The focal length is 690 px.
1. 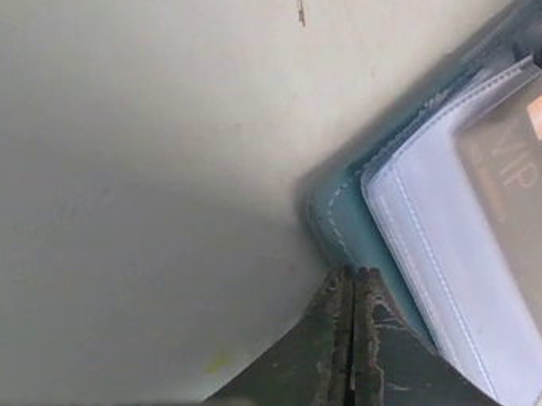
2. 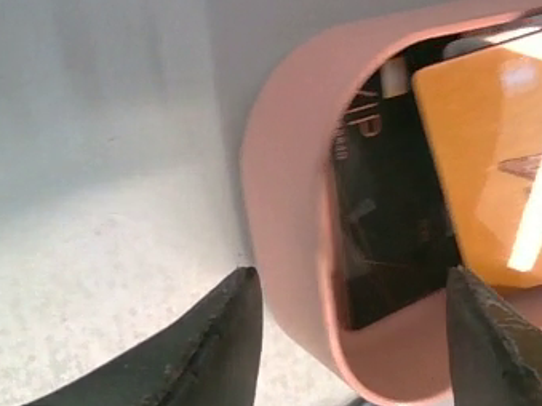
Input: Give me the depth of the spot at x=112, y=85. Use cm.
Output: 16.6 centimetres
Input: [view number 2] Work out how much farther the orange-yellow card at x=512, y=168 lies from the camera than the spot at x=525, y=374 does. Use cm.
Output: 10.3 centimetres
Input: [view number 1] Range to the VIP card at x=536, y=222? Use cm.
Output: 17.5 centimetres
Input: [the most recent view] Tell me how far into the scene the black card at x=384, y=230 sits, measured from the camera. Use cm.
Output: 20.9 centimetres
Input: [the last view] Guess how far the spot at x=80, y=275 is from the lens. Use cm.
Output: 17.3 centimetres
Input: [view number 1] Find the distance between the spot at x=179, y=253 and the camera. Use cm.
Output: 12.9 centimetres
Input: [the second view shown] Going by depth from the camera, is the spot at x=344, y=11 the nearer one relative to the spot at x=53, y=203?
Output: nope
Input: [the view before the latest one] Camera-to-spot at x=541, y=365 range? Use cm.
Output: 18.3 centimetres
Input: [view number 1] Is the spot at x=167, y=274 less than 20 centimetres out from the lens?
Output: yep
